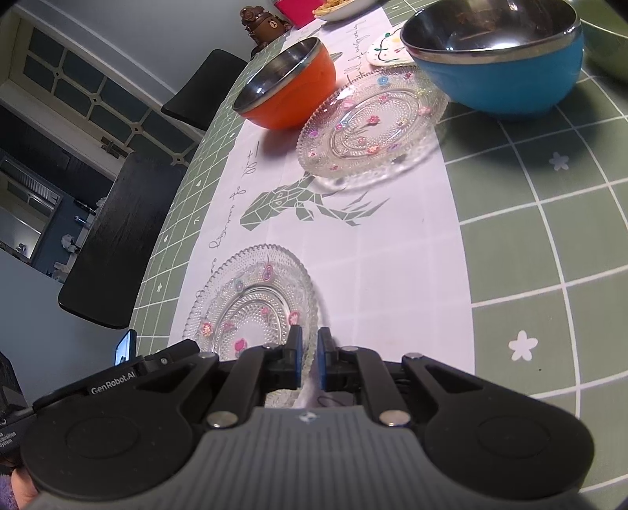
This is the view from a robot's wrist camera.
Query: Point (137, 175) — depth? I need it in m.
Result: roughly 0.582 metres
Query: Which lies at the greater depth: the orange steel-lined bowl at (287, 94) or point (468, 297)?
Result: the orange steel-lined bowl at (287, 94)
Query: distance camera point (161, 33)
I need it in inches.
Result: roughly 31.9 inches
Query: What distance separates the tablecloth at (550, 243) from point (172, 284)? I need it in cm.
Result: roughly 37.5 centimetres
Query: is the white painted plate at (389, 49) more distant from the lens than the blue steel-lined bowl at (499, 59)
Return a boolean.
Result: true
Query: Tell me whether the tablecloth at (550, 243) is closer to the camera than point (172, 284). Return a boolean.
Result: true
